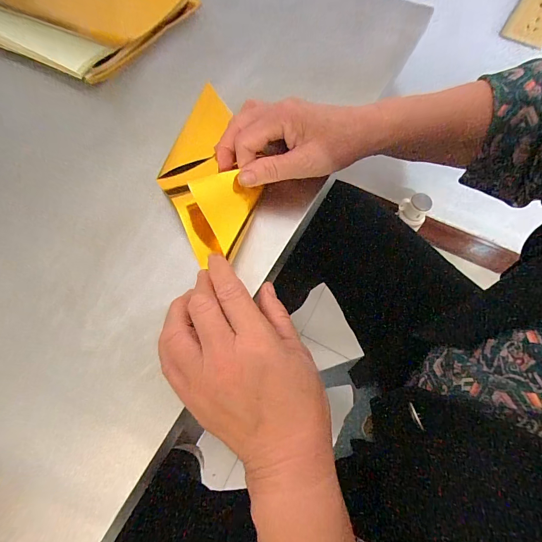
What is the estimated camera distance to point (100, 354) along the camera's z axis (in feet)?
0.81

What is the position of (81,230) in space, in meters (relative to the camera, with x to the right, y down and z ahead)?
(-0.175, -0.037, 0.303)

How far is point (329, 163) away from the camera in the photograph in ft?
0.91

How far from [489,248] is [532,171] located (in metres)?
0.89

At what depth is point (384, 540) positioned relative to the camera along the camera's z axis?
0.27m

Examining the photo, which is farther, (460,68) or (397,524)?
(460,68)

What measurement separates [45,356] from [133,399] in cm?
8.1

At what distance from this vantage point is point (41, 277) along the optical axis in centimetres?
28.3

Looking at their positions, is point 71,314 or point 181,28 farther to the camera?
point 181,28

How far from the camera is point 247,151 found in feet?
0.94

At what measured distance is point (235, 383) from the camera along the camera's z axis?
20.3cm

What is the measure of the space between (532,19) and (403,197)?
1.417 feet

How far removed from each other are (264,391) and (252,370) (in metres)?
0.01

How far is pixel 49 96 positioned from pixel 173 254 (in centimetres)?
27.8

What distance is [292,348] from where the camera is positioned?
231 millimetres

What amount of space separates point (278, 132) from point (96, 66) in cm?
25.0

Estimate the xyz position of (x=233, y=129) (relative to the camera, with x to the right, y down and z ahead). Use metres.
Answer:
(-0.034, -0.129, 0.299)

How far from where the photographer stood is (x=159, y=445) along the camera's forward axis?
214 millimetres

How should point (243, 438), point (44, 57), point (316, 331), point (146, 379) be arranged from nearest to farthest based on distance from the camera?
point (243, 438) → point (146, 379) → point (44, 57) → point (316, 331)

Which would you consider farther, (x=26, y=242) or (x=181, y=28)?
(x=181, y=28)

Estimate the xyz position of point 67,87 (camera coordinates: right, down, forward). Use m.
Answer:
(-0.234, -0.211, 0.378)

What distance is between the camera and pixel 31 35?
374mm

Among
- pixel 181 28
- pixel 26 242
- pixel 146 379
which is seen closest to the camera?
pixel 146 379
